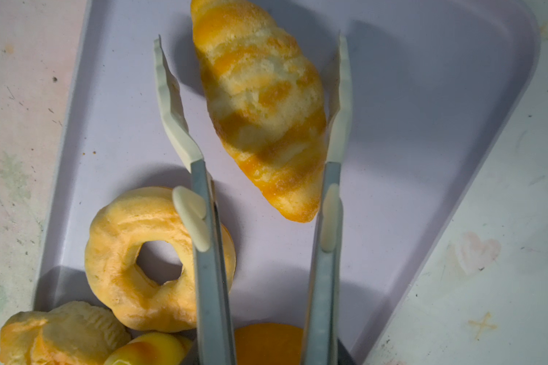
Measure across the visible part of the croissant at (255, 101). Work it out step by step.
Real size ~ 6.2 cm
Edge pixels: (208, 112), (322, 87)
Size in the image = sqrt((322 - 208)**2 + (112 - 87)**2) = 117 px
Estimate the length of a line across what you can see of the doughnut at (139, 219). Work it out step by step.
Real size ~ 9.8 cm
Edge pixels: (135, 189), (142, 330)
Size in the image = sqrt((142 - 135)**2 + (330 - 189)**2) = 141 px
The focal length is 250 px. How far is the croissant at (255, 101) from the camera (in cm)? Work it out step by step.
Depth = focal length * real size / size in the image = 250 * 6.2 / 117 = 13.2 cm
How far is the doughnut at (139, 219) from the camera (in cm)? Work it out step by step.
Depth = focal length * real size / size in the image = 250 * 9.8 / 141 = 17.4 cm
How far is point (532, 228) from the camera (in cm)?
19.4
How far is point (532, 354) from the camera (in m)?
0.222
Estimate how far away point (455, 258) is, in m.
0.201
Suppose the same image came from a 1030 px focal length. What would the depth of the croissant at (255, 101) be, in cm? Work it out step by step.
Depth = focal length * real size / size in the image = 1030 * 6.2 / 117 = 54.6 cm
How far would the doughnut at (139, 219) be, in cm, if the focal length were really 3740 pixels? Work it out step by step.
Depth = focal length * real size / size in the image = 3740 * 9.8 / 141 = 259.9 cm
